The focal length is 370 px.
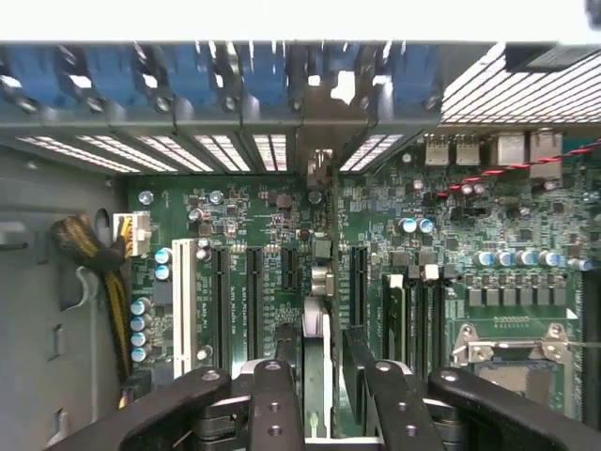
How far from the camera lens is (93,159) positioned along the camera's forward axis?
16.3cm

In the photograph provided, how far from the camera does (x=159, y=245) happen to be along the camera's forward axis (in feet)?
0.72

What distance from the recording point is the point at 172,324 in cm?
21.9

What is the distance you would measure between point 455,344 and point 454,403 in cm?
14.5

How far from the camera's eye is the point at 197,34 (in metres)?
0.07

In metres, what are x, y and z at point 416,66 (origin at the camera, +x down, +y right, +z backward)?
(-0.044, 0.031, -0.098)

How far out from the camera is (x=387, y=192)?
223 mm

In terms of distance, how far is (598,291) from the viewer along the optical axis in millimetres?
225

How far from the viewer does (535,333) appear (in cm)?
22.5

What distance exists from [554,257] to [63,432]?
0.28m

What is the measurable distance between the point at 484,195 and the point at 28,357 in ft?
0.80

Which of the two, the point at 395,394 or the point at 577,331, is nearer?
the point at 395,394

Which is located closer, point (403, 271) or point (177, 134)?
point (177, 134)

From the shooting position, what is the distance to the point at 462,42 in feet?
0.24

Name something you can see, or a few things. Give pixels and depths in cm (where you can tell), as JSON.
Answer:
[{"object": "green motherboard", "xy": [234, 215], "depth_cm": 22.1}, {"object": "gpu", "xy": [321, 282]}]

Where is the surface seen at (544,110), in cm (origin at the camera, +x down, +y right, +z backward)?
(-5.4, 11.0, -16.4)

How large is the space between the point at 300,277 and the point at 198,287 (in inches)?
2.40

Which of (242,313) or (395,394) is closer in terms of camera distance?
(395,394)
